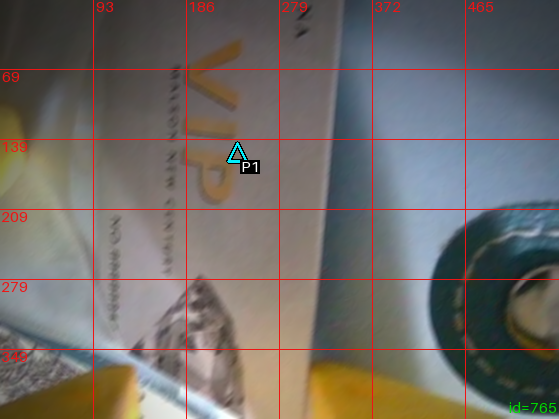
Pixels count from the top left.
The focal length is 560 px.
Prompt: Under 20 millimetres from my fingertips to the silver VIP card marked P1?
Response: no

